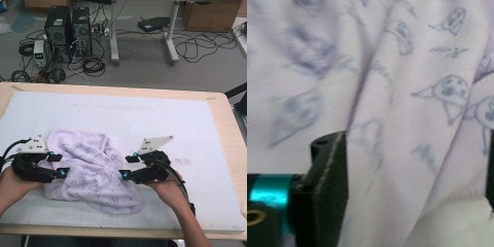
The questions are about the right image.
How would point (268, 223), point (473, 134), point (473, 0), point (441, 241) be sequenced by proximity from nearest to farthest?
point (268, 223) < point (441, 241) < point (473, 134) < point (473, 0)

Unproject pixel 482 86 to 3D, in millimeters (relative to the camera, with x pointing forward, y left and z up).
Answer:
(189, -64, 21)

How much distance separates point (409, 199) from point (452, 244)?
0.03 meters

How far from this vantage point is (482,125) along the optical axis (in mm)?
175

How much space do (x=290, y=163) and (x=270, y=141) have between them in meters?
0.02

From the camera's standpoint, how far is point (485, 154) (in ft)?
0.55

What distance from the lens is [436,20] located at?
229 millimetres

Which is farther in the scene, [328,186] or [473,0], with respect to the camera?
[473,0]

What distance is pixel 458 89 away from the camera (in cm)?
18.0

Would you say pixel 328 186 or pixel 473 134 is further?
pixel 473 134

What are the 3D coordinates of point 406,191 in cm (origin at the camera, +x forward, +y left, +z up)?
(15.3, -1.7, -3.2)

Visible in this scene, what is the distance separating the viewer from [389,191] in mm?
152

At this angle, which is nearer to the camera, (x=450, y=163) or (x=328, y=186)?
(x=328, y=186)

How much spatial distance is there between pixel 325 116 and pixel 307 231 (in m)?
0.11

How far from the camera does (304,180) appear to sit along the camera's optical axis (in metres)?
0.08

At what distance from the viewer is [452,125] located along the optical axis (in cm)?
17.0

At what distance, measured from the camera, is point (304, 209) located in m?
0.07

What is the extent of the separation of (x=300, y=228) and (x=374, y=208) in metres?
0.08

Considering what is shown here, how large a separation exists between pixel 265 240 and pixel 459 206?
11.7 centimetres

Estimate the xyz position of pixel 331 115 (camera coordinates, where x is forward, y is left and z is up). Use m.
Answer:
(0.182, 0.021, 0.004)

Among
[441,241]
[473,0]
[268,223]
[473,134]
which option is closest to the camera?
[268,223]

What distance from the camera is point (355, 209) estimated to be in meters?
0.15
